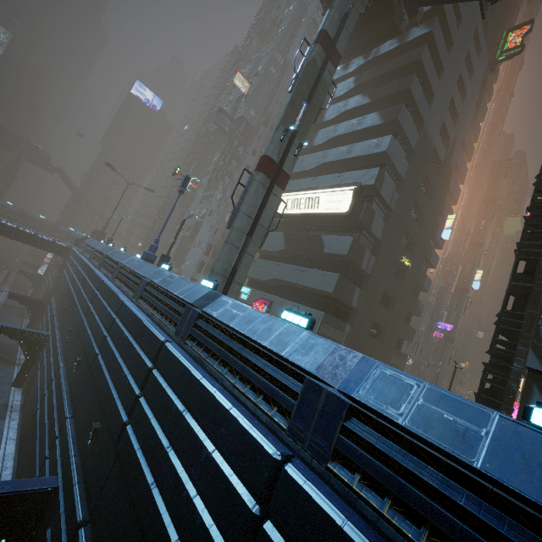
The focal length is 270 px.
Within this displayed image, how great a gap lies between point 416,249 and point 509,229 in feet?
238

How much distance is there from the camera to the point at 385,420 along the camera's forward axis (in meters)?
4.35

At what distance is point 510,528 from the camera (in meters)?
3.05

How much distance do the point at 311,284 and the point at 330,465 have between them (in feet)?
55.2

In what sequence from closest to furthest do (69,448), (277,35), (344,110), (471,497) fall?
(471,497) → (69,448) → (344,110) → (277,35)

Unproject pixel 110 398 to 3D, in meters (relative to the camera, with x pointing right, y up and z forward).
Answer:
(-6.15, -4.88, 10.38)

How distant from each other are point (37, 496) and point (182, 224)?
16140 mm

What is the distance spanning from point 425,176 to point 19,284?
73376 mm

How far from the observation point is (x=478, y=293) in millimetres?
63781

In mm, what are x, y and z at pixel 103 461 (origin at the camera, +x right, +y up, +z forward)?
(-5752, -6539, 9320)

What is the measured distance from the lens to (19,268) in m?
69.8

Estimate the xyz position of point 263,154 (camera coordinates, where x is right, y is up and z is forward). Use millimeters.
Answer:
(-410, 6627, 15422)

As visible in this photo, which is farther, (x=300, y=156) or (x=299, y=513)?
(x=300, y=156)

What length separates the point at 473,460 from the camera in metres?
3.52

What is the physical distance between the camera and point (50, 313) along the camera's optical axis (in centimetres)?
2831

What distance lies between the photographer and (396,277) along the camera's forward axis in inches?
1056

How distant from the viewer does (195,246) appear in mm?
44656

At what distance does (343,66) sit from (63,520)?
4043 cm

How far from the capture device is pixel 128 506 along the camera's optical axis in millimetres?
7457

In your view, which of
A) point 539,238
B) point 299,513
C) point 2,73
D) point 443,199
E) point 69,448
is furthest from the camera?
point 2,73

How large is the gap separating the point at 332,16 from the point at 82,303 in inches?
1002

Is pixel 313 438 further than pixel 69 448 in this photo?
No

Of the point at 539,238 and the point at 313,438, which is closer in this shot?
the point at 313,438
